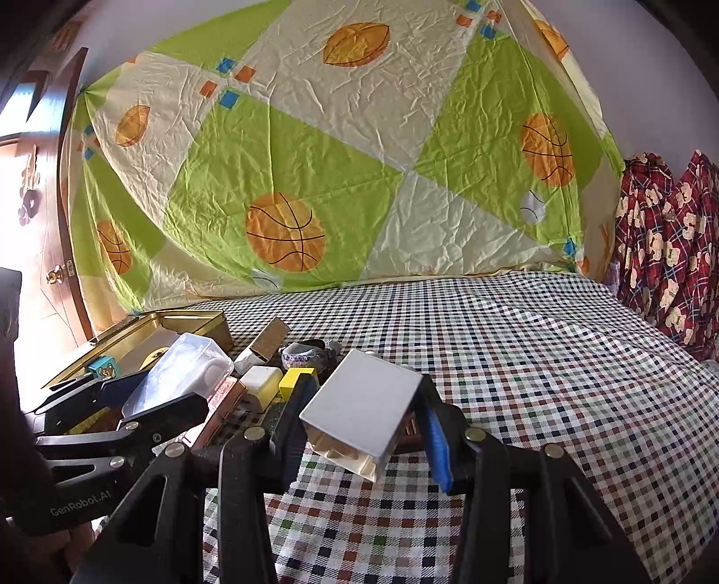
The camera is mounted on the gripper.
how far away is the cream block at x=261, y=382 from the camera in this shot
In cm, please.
23.4 cm
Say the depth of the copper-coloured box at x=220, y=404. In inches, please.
7.4 in
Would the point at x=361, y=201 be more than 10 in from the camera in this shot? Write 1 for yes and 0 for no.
1
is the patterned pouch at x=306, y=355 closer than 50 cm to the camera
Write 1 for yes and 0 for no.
1
